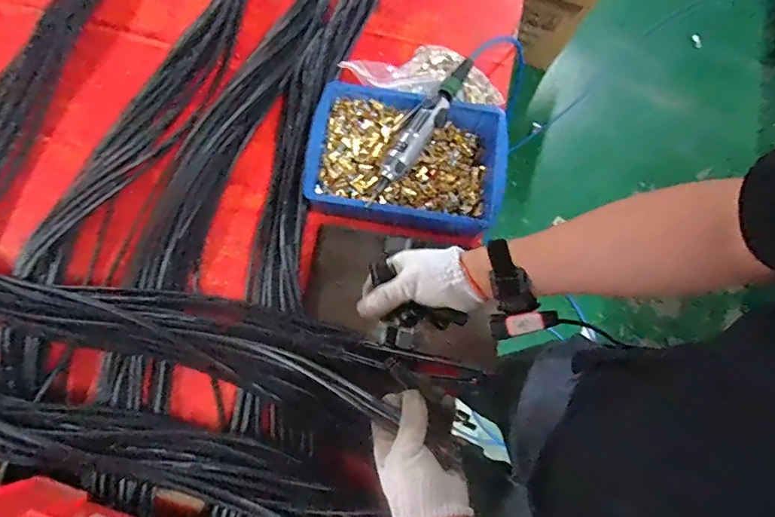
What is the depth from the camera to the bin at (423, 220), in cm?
72.8
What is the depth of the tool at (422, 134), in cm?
69.6
